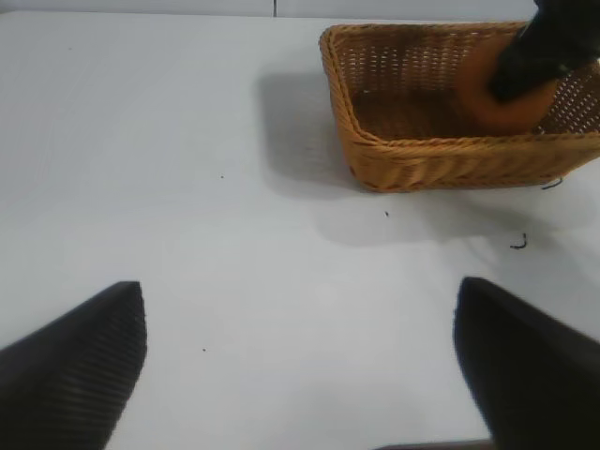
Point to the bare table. (188,169)
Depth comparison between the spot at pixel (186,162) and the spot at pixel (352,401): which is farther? the spot at pixel (186,162)
